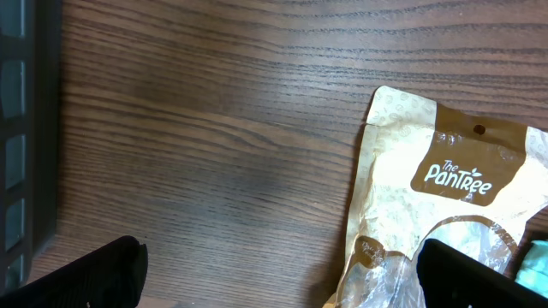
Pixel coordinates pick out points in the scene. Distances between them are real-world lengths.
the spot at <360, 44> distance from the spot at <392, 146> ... 7.1 centimetres
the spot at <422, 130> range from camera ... 18.5 centimetres
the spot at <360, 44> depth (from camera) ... 18.0 centimetres
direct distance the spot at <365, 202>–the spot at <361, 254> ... 3.8 centimetres
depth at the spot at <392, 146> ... 18.8 centimetres
